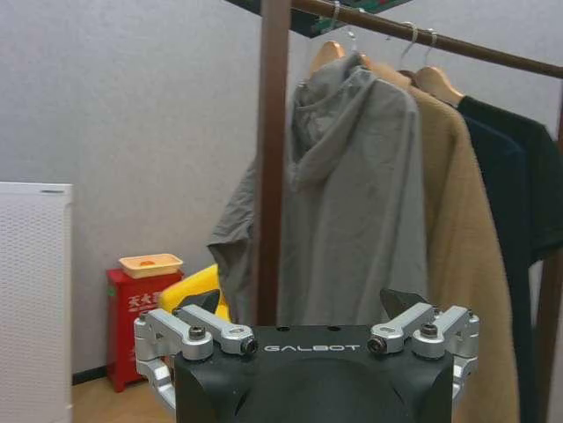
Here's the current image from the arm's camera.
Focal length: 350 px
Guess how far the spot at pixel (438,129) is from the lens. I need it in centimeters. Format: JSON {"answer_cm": 39.5}
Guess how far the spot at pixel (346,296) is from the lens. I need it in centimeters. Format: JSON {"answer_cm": 43.3}
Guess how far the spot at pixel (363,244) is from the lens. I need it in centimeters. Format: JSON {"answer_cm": 40.9}
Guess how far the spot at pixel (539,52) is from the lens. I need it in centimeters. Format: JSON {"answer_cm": 125.2}
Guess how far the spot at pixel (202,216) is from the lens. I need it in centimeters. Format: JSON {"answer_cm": 176.6}
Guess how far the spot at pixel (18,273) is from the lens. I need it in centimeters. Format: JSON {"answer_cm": 103.7}
